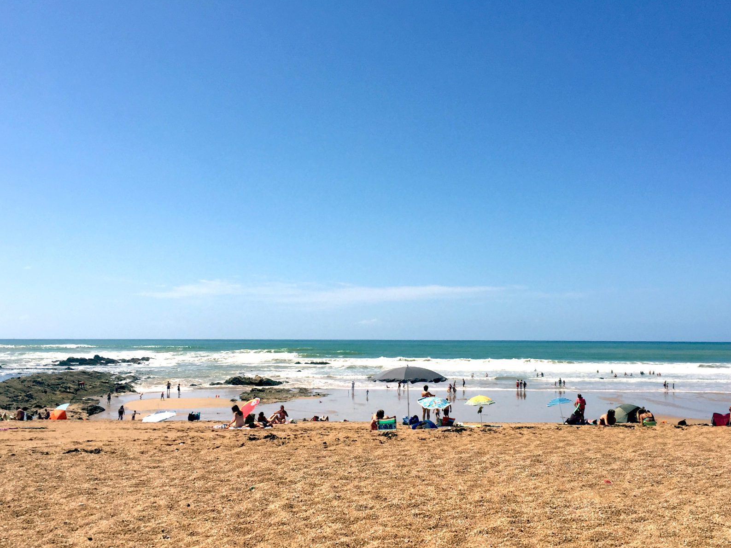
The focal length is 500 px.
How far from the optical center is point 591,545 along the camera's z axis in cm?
642

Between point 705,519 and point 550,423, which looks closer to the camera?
point 705,519

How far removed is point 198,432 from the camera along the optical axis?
1639cm

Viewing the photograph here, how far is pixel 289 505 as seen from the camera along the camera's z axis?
822cm

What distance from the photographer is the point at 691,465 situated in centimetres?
1085

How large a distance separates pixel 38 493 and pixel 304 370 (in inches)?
2122

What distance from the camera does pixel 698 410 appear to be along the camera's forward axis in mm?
28308

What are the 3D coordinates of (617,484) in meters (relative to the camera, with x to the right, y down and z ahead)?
(4.71, 3.94, 9.28)

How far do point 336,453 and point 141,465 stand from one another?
435cm

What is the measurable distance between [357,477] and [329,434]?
566 cm

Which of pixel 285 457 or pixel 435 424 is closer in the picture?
pixel 285 457

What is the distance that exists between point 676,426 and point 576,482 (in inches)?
442

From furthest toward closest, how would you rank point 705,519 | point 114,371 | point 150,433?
point 114,371, point 150,433, point 705,519

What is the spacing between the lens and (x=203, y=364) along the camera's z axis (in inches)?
2904

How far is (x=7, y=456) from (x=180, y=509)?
6.73 meters

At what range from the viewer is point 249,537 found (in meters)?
6.91

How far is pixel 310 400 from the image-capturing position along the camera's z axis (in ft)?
110

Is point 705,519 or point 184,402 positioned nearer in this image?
point 705,519

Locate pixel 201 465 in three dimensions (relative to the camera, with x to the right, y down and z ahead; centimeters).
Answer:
(-358, 421, 1103)

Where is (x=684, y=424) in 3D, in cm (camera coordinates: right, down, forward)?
(1204, 572, 1873)

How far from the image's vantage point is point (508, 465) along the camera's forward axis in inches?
423

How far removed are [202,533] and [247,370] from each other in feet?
188

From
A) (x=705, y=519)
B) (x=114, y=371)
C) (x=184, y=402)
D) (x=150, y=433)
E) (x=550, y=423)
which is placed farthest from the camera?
(x=114, y=371)
